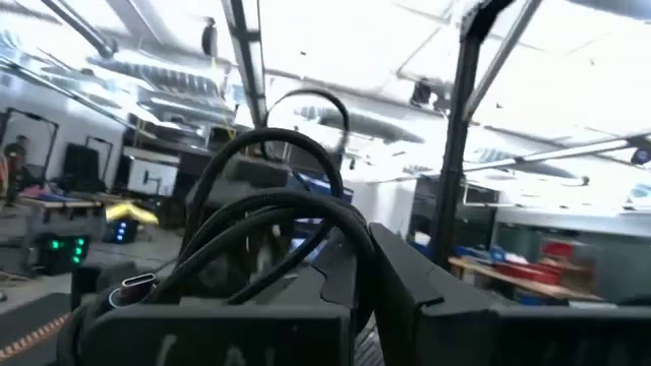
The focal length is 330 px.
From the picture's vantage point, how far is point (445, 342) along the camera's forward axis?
0.156 feet

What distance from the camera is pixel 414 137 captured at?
200.02 inches

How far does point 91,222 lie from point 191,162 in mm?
1764

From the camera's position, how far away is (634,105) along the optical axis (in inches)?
149.66

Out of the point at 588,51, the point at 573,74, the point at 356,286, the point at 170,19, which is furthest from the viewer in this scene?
the point at 170,19

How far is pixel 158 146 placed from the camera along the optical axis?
566.5cm

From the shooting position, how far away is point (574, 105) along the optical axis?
4.003 m

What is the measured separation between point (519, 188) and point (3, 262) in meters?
7.153

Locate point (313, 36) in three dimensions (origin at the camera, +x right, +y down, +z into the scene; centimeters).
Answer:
(-16.6, -173.2, 378.9)

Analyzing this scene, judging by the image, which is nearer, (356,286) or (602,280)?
(356,286)

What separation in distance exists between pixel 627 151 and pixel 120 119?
25.265 ft

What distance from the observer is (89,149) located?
5.049 meters

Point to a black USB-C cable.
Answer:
[276, 204]

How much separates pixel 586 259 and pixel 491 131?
2319 millimetres

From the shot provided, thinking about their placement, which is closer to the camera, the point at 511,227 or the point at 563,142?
the point at 563,142

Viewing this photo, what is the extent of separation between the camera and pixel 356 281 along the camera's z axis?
0.236 ft

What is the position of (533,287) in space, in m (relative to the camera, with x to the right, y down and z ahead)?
(2.526, 1.245, 4.012)

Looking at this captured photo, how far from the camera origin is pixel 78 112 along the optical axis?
4931mm
